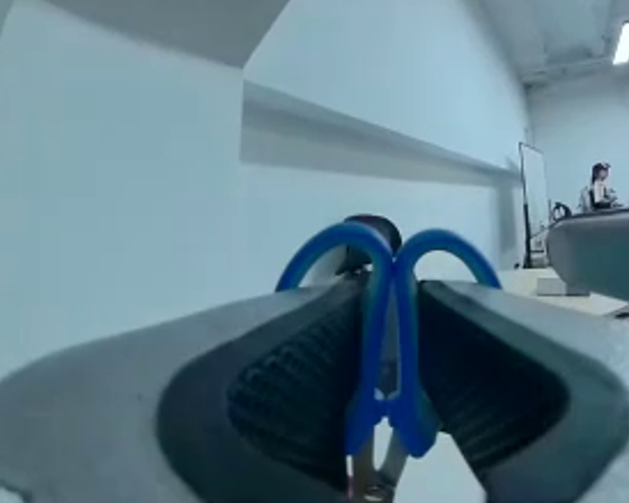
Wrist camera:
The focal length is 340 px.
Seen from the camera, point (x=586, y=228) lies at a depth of 97 mm.
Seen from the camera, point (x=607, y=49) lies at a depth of 2947 mm.
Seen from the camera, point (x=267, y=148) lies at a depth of 927 mm.
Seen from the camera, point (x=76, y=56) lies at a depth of 410 mm.
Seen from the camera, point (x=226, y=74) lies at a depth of 594 mm.
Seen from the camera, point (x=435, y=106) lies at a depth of 1422 mm.
